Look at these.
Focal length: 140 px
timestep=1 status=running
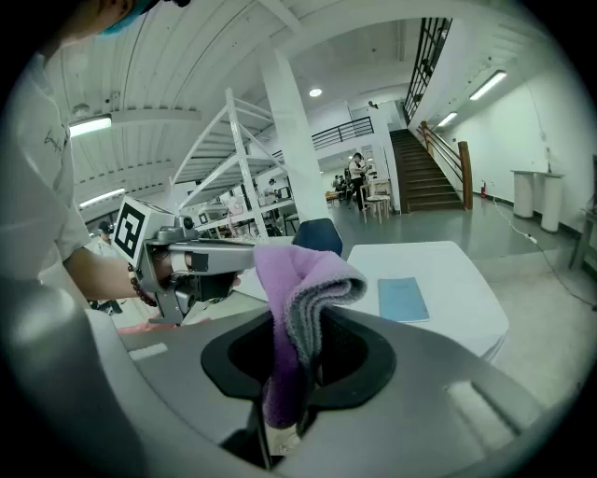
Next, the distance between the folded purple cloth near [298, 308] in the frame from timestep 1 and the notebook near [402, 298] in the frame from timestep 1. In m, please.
0.50 m
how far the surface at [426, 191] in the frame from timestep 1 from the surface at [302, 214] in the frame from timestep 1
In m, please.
2.95 m
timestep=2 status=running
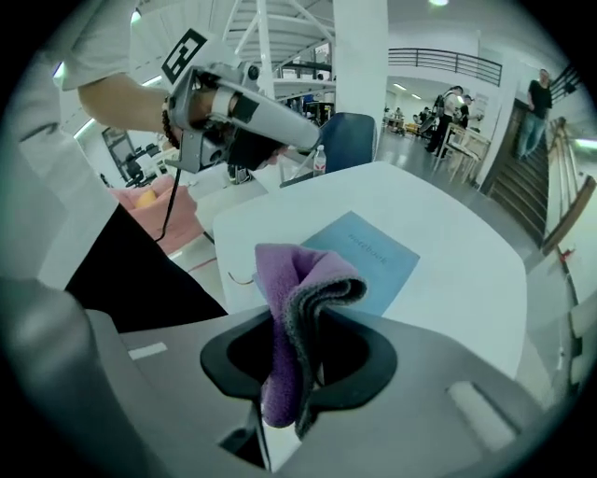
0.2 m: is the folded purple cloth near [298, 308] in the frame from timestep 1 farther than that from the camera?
No
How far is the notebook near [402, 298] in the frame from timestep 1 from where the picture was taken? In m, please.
0.40 m
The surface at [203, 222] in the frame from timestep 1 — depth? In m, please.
1.72 m
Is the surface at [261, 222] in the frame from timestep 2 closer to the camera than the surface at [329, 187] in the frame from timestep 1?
Yes
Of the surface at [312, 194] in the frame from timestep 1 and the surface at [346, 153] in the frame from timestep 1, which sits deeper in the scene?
The surface at [346, 153] in the frame from timestep 1
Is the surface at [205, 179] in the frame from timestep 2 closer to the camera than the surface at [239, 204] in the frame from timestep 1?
No
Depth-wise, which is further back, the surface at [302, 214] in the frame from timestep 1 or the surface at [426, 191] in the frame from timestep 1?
The surface at [426, 191] in the frame from timestep 1
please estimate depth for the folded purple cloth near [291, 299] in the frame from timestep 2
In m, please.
0.08 m
